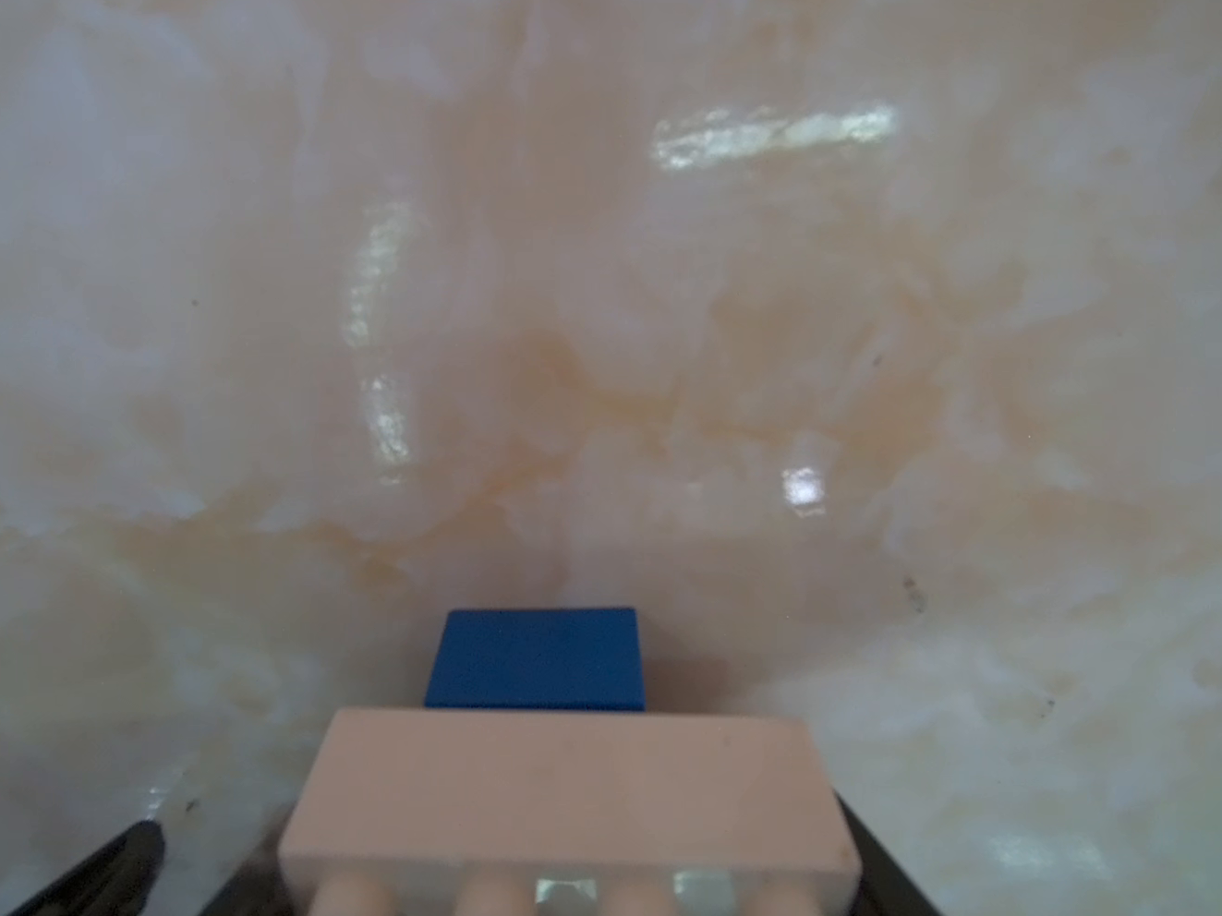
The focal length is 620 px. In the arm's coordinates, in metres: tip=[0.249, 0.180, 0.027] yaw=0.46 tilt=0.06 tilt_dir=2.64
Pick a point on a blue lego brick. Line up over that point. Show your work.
Blue lego brick: at (537, 656)
Going straight down, the gripper lands at: (560, 709)
Gap right in the image ≈ -0.003 m
Gap up in the image ≈ 0.021 m
Image right, in the arm's axes = (cos(yaw), sin(yaw)) = (cos(0.46), sin(0.46)) = (0.896, 0.444)
Image up, in the arm's axes = (-sin(yaw), cos(yaw)) = (-0.444, 0.896)
Move = gap right × image right + gap up × image up = -0.003 × (0.896, 0.444) + 0.021 × (-0.444, 0.896) = (-0.012, 0.017) m
New position = tip + move = (0.249, 0.180) + (-0.012, 0.017) = (0.237, 0.197) m
Length of the move = √((-0.012)² + 0.017²) = 0.021 m
Lined up before the move (within 0.02 m)? 0.021 ≥ 0.02, so no
